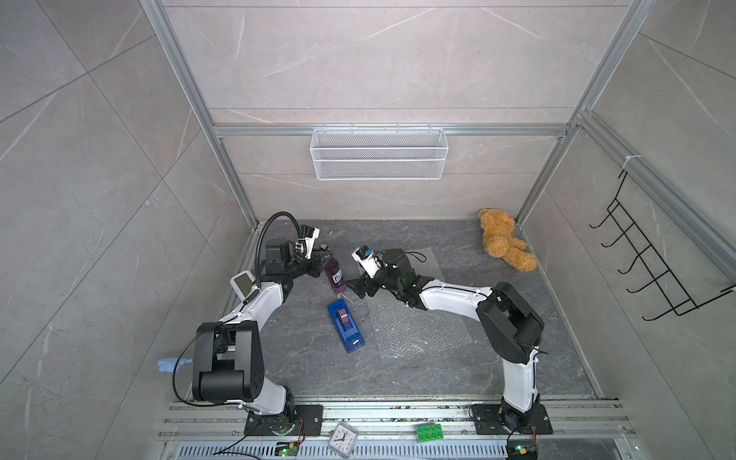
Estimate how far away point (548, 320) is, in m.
0.942
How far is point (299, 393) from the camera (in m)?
0.800
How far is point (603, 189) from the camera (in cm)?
85.2
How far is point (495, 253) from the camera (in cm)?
97.1
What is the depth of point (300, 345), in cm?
88.8
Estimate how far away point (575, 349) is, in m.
0.928
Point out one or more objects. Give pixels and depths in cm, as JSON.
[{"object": "brown teddy bear", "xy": [500, 243], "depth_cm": 94.9}, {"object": "white wire mesh basket", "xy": [417, 161], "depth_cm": 100.6}]
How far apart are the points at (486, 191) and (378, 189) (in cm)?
44.4
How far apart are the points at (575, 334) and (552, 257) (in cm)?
28.8
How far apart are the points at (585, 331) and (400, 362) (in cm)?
63.5
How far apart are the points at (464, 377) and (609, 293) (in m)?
0.488
